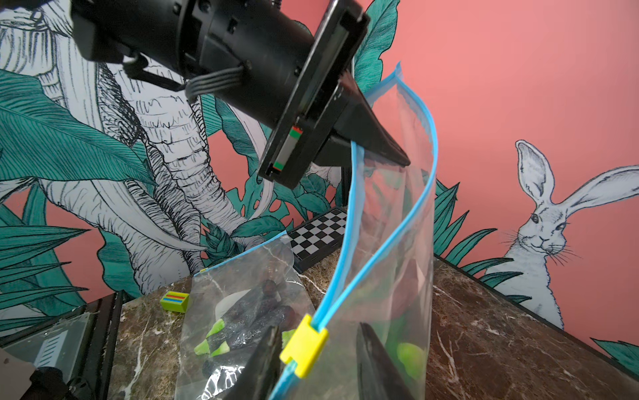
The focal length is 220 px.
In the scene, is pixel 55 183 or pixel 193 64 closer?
pixel 193 64

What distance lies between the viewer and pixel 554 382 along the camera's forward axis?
0.343 meters

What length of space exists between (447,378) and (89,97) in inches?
30.97

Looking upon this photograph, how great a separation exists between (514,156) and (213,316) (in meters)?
0.660

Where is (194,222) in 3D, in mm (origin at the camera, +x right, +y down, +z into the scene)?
(-332, 43, 609)

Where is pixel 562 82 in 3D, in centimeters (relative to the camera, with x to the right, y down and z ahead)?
(37.9, -17.7, 34.3)

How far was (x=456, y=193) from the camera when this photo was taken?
20.69 inches

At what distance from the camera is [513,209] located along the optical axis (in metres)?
0.441

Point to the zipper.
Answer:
(435,139)

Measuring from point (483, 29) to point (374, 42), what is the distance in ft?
0.859

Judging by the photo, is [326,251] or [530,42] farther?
[326,251]

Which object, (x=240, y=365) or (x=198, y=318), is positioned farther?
(x=198, y=318)

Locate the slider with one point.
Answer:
[304, 346]

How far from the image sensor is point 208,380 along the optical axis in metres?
0.376

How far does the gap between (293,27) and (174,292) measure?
0.583 meters

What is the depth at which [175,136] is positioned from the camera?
1.698 feet

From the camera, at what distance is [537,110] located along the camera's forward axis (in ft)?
1.230

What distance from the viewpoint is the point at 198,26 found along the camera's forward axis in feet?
0.351

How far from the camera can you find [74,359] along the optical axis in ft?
1.422
